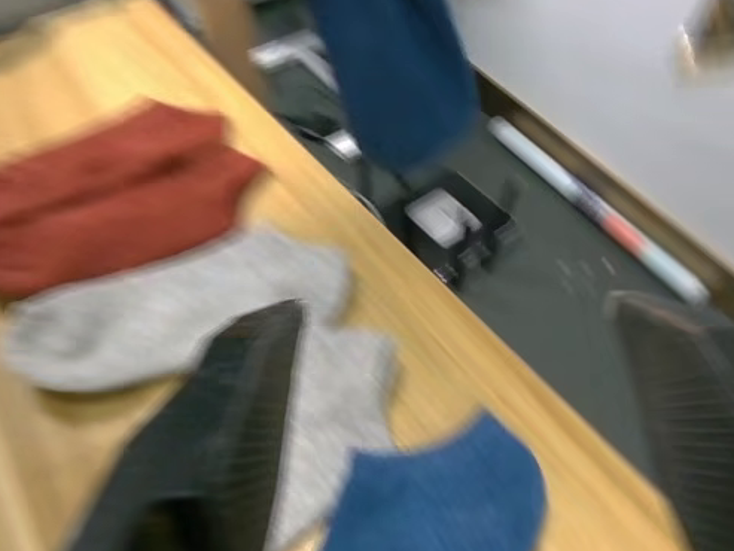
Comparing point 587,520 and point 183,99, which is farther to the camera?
point 183,99

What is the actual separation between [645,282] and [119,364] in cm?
107.1

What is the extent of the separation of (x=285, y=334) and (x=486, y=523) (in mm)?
234

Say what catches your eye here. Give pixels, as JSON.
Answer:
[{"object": "blue sock", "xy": [389, 60]}]

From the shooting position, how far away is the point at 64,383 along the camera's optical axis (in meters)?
0.335

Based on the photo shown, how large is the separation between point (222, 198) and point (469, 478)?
257 millimetres

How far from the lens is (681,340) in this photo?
0.077 meters

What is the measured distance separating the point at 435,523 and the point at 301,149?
30.0cm

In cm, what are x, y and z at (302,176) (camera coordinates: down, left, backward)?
(-7.7, 4.9, -45.1)

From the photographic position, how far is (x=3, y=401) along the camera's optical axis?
0.354 m

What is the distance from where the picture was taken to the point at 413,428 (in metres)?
0.321

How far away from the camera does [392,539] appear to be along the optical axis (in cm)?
28.0

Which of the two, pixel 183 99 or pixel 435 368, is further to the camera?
pixel 183 99

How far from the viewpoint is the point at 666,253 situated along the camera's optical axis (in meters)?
1.151

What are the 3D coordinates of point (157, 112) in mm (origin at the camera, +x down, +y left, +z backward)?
(-136, 174, -491)

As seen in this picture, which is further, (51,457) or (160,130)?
(160,130)

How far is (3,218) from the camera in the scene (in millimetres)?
417

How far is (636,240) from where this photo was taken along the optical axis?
116.1 centimetres
